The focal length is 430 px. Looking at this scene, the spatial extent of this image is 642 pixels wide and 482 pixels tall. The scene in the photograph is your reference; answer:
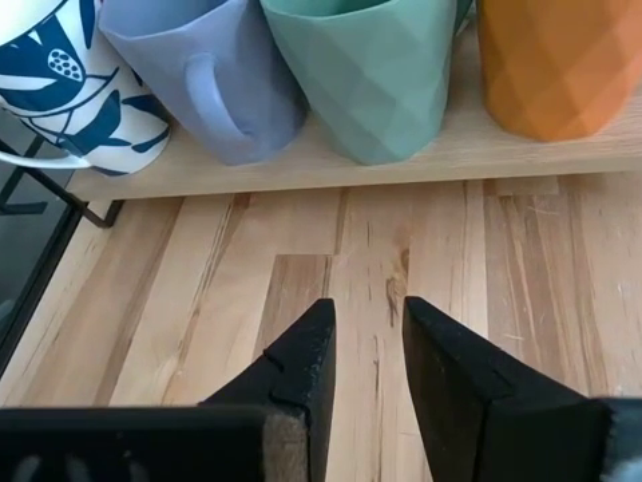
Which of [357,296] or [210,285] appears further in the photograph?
[210,285]

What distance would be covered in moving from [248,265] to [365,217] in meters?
0.085

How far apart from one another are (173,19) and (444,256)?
210 mm

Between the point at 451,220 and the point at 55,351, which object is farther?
the point at 55,351

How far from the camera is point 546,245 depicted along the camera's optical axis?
0.245 m

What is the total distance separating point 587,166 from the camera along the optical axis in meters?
0.221

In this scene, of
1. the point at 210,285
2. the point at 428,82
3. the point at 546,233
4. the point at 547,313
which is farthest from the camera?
the point at 210,285

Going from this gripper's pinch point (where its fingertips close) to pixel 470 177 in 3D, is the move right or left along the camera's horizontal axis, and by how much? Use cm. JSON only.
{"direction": "right", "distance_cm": 7.0}

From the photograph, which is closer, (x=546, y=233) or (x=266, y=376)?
(x=266, y=376)

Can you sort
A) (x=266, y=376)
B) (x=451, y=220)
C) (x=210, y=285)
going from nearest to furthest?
(x=266, y=376)
(x=451, y=220)
(x=210, y=285)

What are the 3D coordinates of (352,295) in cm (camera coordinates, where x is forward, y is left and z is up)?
(26.1, -1.9, -3.3)

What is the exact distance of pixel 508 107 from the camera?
220 mm

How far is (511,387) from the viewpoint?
6.3 cm

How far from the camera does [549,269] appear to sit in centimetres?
23.7

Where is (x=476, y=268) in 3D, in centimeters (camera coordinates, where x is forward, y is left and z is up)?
(24.9, -9.0, -1.6)

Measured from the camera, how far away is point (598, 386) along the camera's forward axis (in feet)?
0.663

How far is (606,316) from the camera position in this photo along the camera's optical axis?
0.712 ft

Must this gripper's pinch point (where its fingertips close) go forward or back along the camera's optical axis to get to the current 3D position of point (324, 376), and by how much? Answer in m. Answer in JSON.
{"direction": "back", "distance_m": 0.033}

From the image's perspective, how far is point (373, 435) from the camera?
218 millimetres

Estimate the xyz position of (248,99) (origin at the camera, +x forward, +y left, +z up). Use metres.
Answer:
(0.230, 0.039, 0.075)

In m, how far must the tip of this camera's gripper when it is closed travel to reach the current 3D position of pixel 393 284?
0.152

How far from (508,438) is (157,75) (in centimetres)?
21.7

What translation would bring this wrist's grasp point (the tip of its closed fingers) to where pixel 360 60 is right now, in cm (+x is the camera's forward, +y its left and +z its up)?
(7.5, -0.4, 9.5)

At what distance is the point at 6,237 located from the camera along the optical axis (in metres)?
1.720

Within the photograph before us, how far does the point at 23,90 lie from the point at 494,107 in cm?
24.9

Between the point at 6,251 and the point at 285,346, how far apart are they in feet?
6.568

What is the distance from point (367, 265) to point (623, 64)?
0.162m
